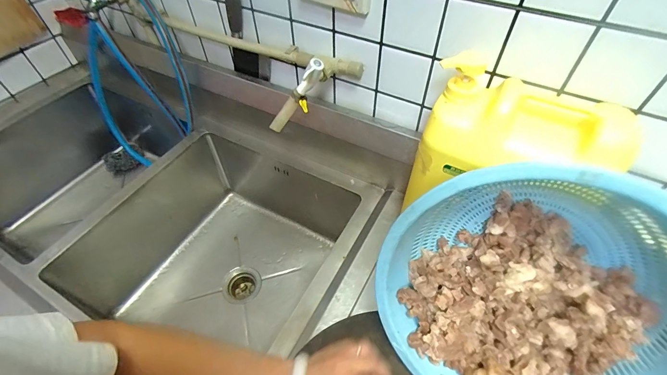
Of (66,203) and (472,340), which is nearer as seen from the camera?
(472,340)

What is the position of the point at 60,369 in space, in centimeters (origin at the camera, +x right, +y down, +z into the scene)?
(-21.3, 14.2, 25.6)

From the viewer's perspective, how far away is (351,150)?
78.3cm

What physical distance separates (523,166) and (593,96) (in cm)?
24.8

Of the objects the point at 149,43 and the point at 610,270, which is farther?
the point at 149,43

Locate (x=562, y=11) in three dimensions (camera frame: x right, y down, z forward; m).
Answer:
(0.305, -0.234, 0.437)

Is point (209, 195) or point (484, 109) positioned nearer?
point (484, 109)

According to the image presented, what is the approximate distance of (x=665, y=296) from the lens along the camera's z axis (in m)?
0.395

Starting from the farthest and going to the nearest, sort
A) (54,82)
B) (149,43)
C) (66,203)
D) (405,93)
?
(66,203) > (54,82) > (149,43) > (405,93)

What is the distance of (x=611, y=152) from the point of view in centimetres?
41.5

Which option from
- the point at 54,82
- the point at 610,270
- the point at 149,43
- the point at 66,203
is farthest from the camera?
the point at 66,203

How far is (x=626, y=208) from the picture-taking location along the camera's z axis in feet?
1.301

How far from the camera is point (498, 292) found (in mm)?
454

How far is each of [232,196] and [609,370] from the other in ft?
3.317

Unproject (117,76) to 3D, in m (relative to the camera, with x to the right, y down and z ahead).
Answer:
(-0.697, -0.357, 1.058)

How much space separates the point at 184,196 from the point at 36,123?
1.968ft

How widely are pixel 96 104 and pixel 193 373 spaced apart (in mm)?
1145

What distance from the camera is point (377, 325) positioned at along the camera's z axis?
545 mm

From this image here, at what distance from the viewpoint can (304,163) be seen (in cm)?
91.5

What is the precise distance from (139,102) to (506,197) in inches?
46.97

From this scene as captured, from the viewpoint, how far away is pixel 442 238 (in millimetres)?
535

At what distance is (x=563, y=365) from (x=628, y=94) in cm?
38.6

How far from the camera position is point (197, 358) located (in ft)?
1.220
